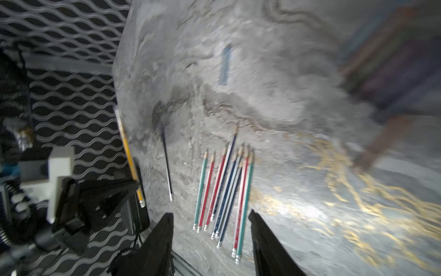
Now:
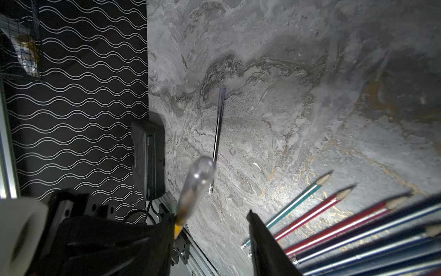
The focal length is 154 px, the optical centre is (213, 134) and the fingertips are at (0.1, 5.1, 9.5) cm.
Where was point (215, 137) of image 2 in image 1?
[165, 156]
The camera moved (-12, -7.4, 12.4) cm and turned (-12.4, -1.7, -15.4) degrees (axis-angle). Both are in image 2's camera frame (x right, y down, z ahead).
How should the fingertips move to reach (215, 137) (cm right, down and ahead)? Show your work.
Match in image 1: (165, 156)
Lens distortion: small
With the camera's turn undone = (165, 156) rotated by (12.4, 1.7, 15.4) degrees = (170, 110)
Parallax in x = 170 - 215 = -45 px
Pixels from centre = 170 - 213 = -43 px
Depth = (focal length * move right - pixels from centre * move ahead) / parallax = (154 * (-12) - (-43) * 12.4) / (-45) = (-1848 - (-533.2)) / (-45) = -1314.8 / (-45) = 29.2 cm
Right of the camera = (x - centre x) * depth / focal length = (215 - 213) * 29.2 / 154 = 0.4 cm
Down from the camera = (y - centre y) * depth / focal length = (137 - 134) * 29.2 / 154 = 0.6 cm
From the fingertips = (right, down, depth) - fingertips = (0.4, 0.6, 29.2) - (0.1, 5.1, 9.5) = (0.3, -4.5, 19.7) cm
Is that point where the fingertips would close? no
